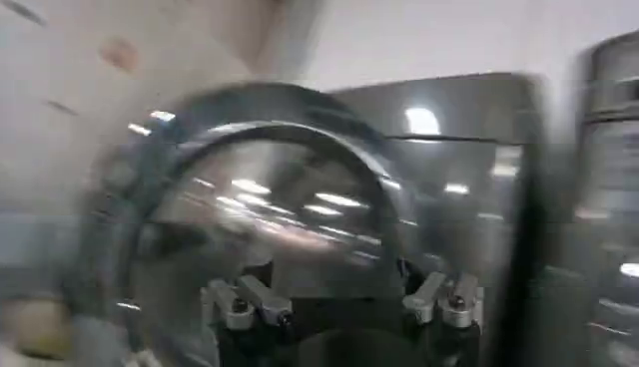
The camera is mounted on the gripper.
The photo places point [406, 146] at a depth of 671 millimetres.
